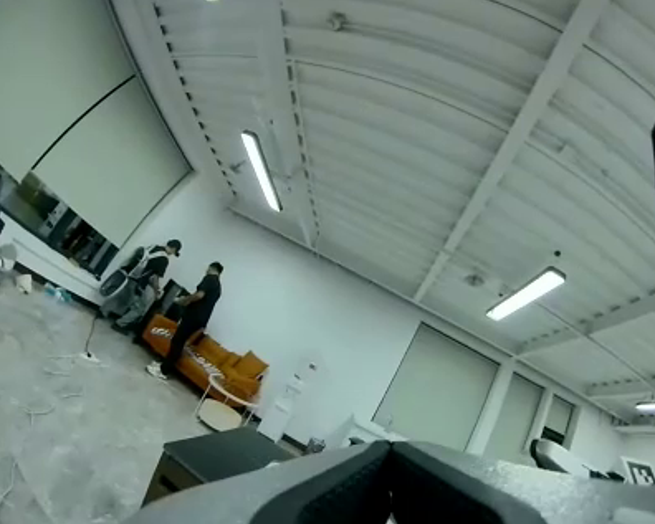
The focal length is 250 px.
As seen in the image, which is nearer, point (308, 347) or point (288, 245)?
point (308, 347)

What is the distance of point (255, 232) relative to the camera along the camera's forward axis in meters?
4.764

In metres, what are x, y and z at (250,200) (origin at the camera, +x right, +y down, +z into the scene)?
(-1.413, -1.133, 4.747)

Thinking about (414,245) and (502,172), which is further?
(414,245)

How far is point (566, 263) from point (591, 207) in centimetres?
67.4

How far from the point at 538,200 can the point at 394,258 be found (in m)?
2.069

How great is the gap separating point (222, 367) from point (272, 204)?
91.33 inches

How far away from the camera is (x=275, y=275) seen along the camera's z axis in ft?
14.032

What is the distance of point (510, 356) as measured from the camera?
10.450 feet

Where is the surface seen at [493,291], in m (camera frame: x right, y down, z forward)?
(2.005, 0.294, 2.599)

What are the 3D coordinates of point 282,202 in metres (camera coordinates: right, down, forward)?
(-0.719, -0.937, 4.081)

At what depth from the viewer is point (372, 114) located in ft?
6.519

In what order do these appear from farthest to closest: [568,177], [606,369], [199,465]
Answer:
[606,369]
[568,177]
[199,465]

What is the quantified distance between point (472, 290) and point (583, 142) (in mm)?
2181

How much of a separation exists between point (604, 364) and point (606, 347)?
73.6cm

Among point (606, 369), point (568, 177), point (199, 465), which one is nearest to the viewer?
point (199, 465)

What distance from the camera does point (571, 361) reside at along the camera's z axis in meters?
2.403

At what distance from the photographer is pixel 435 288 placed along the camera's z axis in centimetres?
336.5

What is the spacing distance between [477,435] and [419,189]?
3508 millimetres

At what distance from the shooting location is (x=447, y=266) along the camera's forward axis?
9.367 feet

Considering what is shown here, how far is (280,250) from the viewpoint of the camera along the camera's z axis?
14.813ft

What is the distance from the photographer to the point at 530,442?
2.418 meters

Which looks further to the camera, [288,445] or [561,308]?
[288,445]
